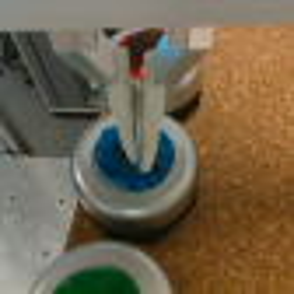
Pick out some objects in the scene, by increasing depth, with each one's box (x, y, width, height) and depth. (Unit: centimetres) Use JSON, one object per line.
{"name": "silver bowl", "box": [32, 242, 140, 52], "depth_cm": 15.9}
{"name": "silver bowl", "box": [74, 116, 122, 118], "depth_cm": 17.7}
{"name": "blue beads", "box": [94, 126, 81, 66], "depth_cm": 18.3}

